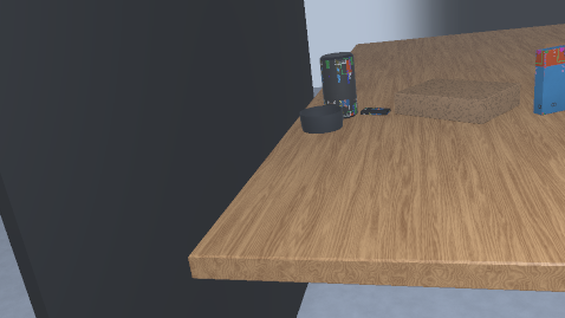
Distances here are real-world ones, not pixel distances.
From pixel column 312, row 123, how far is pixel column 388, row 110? 17.0 cm
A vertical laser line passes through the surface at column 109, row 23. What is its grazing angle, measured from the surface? 0°
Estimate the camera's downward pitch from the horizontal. 19°
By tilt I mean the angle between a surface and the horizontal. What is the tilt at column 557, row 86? 90°
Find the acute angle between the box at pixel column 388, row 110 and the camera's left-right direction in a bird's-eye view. 29°
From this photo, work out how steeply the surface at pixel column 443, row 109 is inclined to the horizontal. 90°
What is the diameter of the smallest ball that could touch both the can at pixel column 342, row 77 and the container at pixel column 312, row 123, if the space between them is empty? 1.2 cm
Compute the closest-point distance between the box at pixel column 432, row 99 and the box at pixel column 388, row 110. 1.3 cm
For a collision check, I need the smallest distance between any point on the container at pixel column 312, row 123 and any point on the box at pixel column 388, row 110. 6.1 cm
